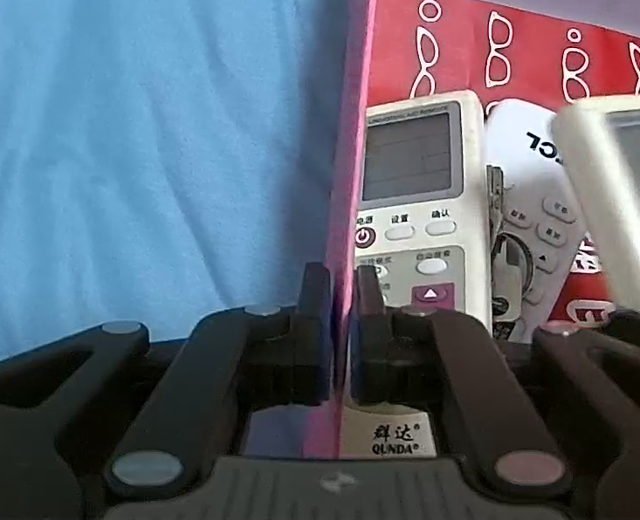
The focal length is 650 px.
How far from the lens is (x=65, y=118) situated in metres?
0.254

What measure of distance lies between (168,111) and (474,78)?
0.422 ft

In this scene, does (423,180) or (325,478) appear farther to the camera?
(423,180)

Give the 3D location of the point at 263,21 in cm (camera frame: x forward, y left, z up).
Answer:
(28.2, 2.6, 10.7)

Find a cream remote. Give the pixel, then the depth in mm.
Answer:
[417, 181], 224 mm

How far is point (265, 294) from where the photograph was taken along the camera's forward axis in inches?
9.53

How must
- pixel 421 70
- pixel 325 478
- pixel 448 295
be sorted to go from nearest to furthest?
pixel 325 478 < pixel 448 295 < pixel 421 70

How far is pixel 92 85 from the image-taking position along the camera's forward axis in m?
0.260

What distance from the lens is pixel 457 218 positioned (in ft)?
0.698

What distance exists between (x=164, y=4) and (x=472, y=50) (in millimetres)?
141

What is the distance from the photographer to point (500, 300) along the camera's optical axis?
8.58 inches

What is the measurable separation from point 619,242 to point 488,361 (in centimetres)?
7.6

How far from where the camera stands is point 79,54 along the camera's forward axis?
0.866ft

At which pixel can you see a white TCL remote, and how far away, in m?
(536,164), 0.236 m

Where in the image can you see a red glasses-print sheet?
(622, 60)

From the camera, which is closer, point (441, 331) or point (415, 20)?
point (441, 331)

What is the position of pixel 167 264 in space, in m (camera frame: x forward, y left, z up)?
(0.239, 0.056, -0.003)

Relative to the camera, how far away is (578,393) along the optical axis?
0.256 feet

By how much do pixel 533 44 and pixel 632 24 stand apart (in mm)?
60

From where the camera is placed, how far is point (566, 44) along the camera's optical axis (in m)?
0.272
